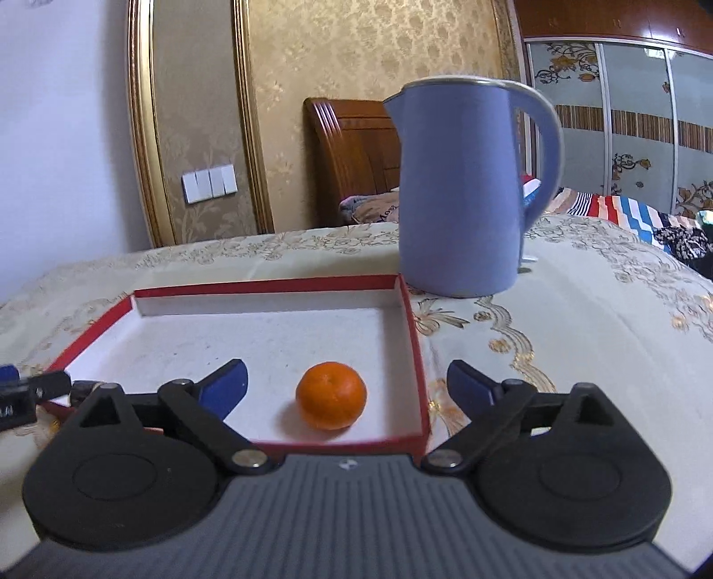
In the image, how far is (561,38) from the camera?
207.4 centimetres

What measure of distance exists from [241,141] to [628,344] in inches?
43.39

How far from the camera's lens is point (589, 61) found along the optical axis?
6.581 ft

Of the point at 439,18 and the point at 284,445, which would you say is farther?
the point at 439,18

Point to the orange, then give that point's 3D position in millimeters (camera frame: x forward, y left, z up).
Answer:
(331, 394), at (184, 9, -65)

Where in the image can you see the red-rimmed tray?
[411, 338]

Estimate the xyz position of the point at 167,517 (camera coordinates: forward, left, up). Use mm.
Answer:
(37, 28, -37)

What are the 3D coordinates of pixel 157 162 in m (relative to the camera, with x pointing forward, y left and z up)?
(0.813, 0.549, 0.348)

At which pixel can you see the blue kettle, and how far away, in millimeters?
(463, 187), 308 millimeters

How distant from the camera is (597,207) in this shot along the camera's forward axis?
1.456 metres

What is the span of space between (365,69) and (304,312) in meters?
1.375

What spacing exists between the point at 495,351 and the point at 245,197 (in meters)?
0.981

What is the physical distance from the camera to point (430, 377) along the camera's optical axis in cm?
23.4

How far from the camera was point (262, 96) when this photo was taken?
3.356 feet

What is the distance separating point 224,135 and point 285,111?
27.8 centimetres

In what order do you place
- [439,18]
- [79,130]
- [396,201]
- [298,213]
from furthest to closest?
[439,18], [298,213], [396,201], [79,130]

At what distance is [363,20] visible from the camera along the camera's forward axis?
1.188 metres

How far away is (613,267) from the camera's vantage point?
1.180ft

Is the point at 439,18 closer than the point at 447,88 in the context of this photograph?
No

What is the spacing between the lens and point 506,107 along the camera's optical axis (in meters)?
0.284
